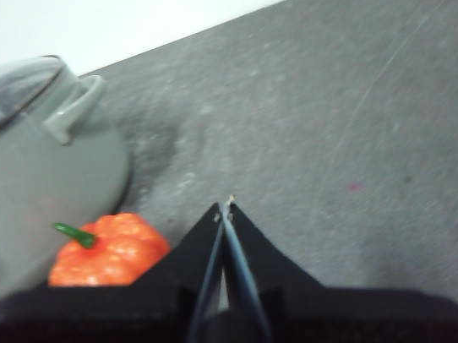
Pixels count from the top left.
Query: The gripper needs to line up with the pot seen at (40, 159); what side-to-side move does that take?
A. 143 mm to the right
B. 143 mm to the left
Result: B
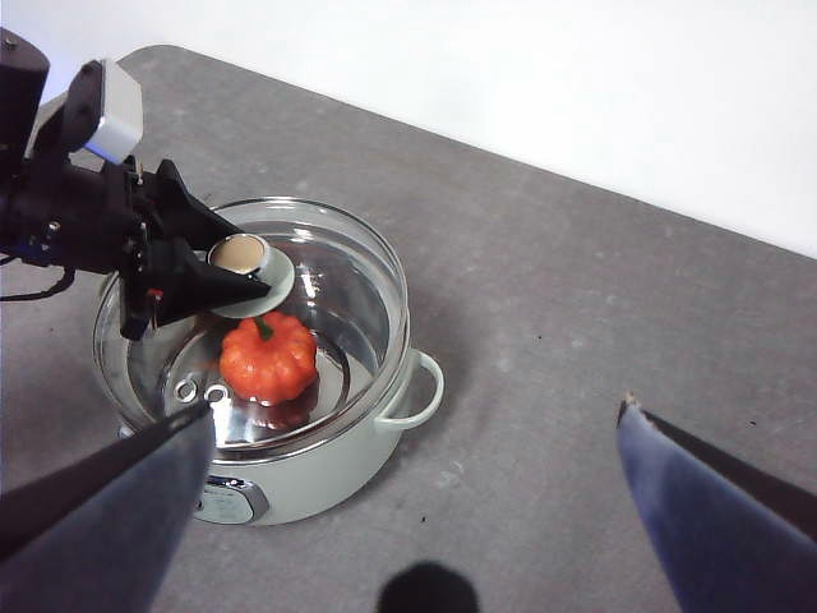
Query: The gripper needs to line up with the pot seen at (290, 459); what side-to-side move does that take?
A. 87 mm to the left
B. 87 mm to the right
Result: A
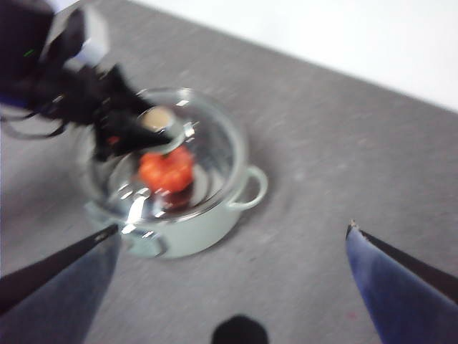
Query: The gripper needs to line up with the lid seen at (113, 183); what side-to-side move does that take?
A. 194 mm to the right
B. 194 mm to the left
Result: B
